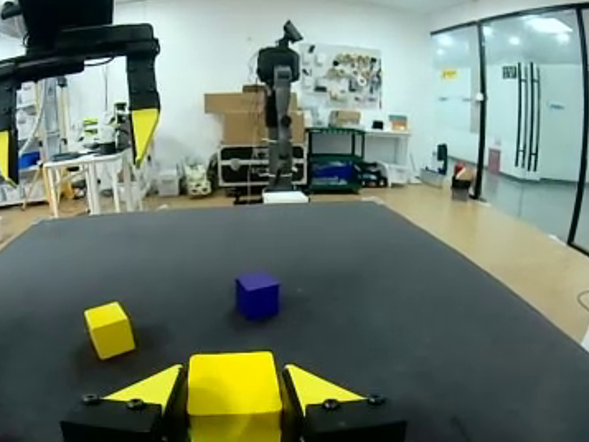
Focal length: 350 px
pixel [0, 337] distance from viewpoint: 0.219 m
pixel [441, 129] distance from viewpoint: 4.706 m
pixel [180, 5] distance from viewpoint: 3.598 m
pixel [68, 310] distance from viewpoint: 0.278 m
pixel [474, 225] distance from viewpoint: 3.067 m
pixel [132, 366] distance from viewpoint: 0.221 m
